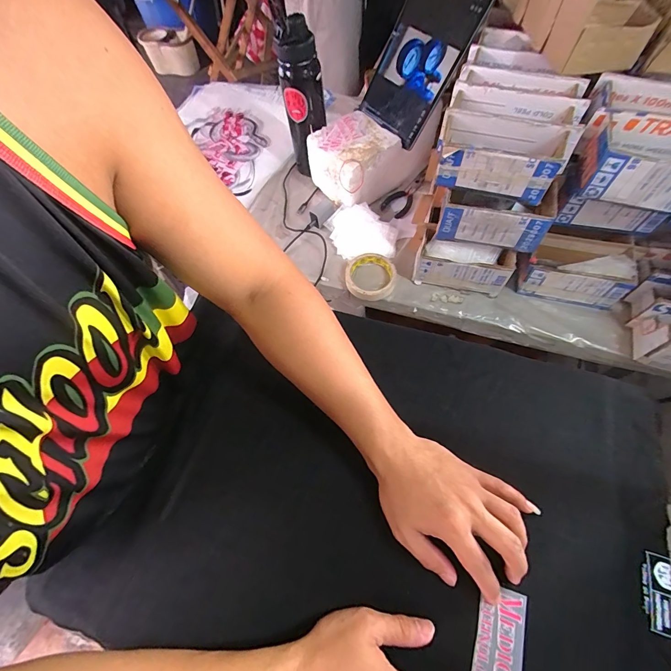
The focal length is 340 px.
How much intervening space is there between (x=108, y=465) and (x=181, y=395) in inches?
4.21

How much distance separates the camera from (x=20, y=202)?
0.164 m

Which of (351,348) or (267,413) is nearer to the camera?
(351,348)

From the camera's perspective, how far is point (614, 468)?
1.207 ft

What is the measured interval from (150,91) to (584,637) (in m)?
0.550

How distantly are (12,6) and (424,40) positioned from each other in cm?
67.6

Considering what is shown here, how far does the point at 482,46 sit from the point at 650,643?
0.795 m

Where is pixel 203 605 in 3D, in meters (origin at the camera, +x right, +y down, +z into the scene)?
(-0.126, 0.259, 0.328)

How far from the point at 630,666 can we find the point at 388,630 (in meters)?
0.218

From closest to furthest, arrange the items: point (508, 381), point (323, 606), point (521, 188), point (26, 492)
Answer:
point (26, 492), point (323, 606), point (508, 381), point (521, 188)

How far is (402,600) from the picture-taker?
12.51 inches

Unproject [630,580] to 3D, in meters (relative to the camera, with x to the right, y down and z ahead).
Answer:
(0.282, 0.233, 0.327)

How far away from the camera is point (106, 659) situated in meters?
0.249

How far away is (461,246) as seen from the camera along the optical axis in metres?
0.588

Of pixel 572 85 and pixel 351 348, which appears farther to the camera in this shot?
pixel 572 85

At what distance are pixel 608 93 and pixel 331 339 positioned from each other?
558 mm

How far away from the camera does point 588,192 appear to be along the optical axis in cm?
49.1

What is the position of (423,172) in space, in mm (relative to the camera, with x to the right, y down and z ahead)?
(193, -357, 751)

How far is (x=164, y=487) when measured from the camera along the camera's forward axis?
0.368 m

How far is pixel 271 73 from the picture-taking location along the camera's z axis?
2284mm

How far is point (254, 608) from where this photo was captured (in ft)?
1.068

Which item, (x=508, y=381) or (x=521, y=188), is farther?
(x=521, y=188)

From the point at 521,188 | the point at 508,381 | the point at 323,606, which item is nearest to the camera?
the point at 323,606
